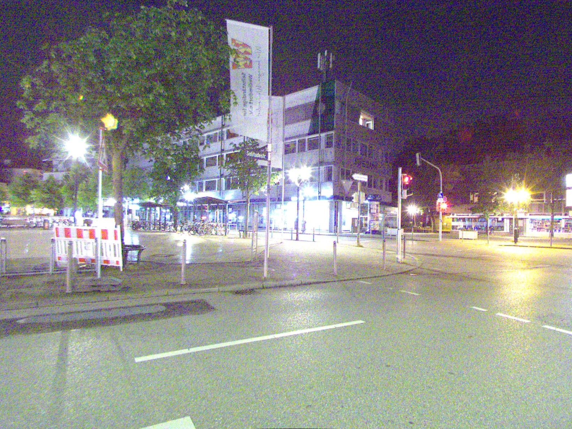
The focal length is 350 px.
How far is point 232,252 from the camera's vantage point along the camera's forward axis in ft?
43.4

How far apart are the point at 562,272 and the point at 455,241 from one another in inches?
582

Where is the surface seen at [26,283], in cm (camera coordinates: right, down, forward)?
(-502, 129, 700)

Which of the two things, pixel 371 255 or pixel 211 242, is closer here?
pixel 371 255

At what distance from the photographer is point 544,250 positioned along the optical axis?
18886mm

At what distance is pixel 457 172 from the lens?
52915 millimetres

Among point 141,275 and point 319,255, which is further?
point 319,255

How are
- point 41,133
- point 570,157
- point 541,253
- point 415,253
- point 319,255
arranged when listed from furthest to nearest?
1. point 570,157
2. point 541,253
3. point 415,253
4. point 319,255
5. point 41,133

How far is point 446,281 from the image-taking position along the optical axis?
8513 millimetres

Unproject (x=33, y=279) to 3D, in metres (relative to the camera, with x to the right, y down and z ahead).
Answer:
(-5.18, 1.28, 7.41)

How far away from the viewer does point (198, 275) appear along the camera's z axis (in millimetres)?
8260

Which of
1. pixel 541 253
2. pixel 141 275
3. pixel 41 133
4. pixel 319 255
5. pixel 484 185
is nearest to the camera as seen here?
pixel 141 275

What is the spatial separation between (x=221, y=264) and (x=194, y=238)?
10131mm

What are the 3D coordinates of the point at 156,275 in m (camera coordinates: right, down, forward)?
(-2.96, 1.33, 8.17)

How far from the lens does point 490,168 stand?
4177 cm

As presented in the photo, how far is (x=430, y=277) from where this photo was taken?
9.07m

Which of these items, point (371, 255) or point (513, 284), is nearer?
point (513, 284)

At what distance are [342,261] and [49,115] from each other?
879cm

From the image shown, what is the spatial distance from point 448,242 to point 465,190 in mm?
25776

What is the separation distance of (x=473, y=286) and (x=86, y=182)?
2312 inches

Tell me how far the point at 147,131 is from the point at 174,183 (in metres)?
21.6

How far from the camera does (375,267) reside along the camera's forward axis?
10.7 m

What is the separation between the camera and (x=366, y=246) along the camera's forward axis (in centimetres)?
1820
